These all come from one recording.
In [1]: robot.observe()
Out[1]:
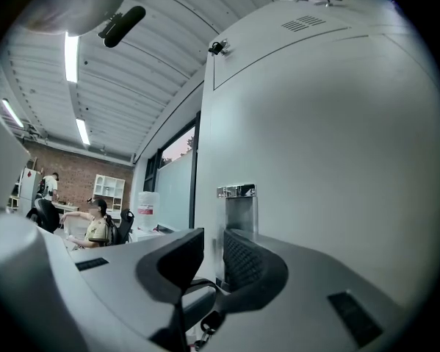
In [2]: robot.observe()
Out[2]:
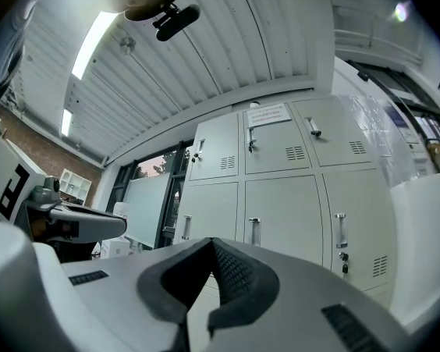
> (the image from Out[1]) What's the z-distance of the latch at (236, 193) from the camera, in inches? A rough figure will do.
4 inches
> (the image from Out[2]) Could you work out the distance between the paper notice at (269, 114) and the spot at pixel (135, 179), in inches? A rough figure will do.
114 inches
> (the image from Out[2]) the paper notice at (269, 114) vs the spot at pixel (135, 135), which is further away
the spot at pixel (135, 135)
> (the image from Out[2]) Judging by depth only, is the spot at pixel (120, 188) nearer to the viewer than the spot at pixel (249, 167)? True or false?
false
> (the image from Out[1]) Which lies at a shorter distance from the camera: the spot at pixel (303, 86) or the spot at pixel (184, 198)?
the spot at pixel (303, 86)
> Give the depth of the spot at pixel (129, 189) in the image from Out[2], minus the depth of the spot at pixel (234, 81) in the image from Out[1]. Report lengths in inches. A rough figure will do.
88 inches
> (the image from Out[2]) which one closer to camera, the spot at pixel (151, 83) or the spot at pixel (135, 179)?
the spot at pixel (151, 83)
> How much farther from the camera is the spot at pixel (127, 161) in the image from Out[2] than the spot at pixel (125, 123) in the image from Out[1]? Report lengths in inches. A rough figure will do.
39 inches
